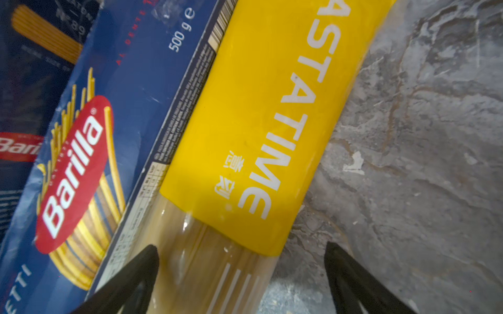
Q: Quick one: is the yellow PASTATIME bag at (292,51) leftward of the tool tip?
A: No
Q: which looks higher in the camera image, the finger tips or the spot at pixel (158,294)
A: The finger tips
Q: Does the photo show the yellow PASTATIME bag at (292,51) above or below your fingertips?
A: Above
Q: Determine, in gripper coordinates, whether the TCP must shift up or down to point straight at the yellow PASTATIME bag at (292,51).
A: Up
